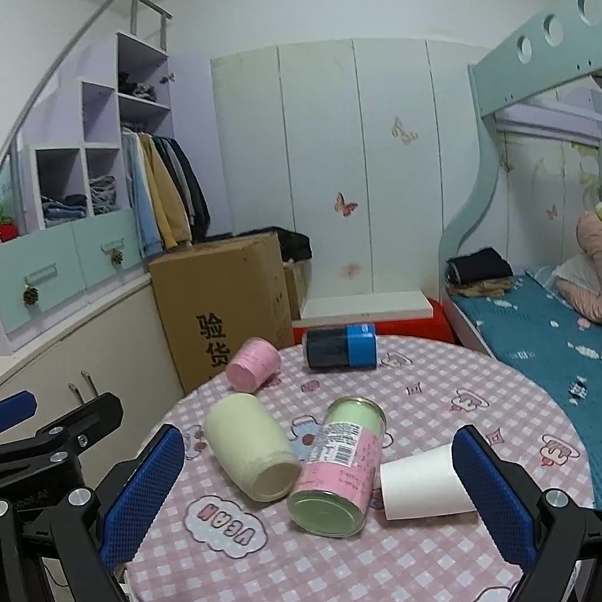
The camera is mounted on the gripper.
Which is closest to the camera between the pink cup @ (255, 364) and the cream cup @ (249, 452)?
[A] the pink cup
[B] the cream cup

B

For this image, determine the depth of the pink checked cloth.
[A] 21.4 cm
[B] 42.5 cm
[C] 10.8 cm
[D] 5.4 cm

A

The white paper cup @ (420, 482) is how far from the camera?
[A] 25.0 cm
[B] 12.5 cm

A

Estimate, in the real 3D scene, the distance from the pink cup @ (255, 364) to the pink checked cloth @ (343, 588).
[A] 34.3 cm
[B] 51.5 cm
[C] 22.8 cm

A

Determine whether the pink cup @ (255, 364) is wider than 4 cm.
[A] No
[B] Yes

B

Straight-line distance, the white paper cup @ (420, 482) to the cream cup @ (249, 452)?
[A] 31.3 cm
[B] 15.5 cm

B

